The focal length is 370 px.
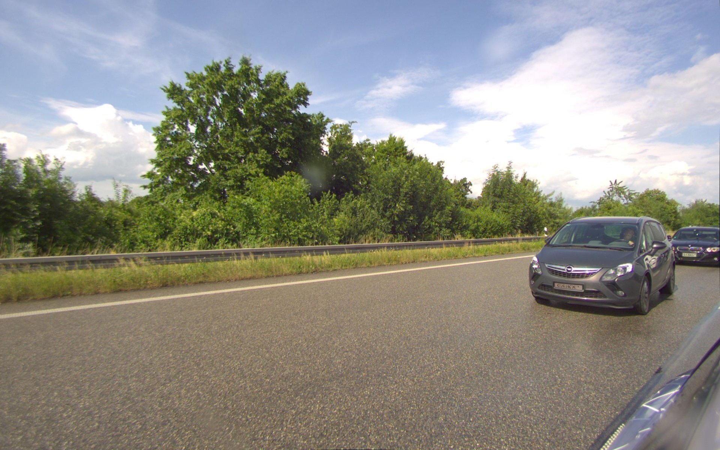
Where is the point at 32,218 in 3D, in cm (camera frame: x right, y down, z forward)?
(-844, -6, 973)

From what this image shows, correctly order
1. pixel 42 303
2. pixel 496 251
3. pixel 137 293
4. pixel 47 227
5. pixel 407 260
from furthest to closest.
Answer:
pixel 496 251 > pixel 407 260 > pixel 47 227 > pixel 137 293 > pixel 42 303

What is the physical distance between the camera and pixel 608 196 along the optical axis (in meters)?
62.1

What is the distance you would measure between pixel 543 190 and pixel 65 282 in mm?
39342

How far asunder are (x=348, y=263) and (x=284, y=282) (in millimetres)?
3594

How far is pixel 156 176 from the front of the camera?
64.2 ft

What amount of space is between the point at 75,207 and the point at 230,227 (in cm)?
469

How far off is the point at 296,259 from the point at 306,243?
2763 millimetres

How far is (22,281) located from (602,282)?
10.5m

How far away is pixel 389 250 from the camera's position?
1411cm

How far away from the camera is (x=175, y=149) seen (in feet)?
61.1

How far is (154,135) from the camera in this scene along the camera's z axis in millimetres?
19243

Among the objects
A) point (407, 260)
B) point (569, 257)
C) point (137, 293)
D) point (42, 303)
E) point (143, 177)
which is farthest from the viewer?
point (143, 177)

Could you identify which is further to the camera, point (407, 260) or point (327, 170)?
point (327, 170)

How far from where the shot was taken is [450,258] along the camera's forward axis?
15707 millimetres

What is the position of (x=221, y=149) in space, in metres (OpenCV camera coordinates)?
(-6.88, -3.52, 19.20)

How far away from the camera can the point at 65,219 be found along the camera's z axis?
1073 centimetres

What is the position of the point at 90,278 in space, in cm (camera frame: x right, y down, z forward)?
(-564, 119, 794)

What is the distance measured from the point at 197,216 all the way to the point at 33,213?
4.64 metres

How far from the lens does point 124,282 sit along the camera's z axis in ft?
26.9

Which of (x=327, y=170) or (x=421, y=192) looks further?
(x=421, y=192)

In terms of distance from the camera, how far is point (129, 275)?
8.36 metres

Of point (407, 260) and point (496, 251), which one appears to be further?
point (496, 251)
